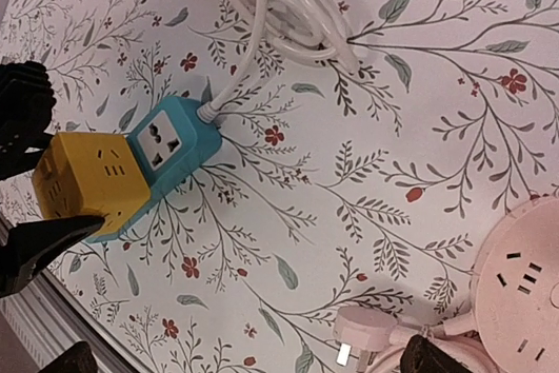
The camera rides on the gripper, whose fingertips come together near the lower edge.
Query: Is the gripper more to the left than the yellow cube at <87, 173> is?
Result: nope
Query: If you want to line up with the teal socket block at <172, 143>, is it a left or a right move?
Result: left
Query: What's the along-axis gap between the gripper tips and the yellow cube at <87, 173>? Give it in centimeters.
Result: 14 cm
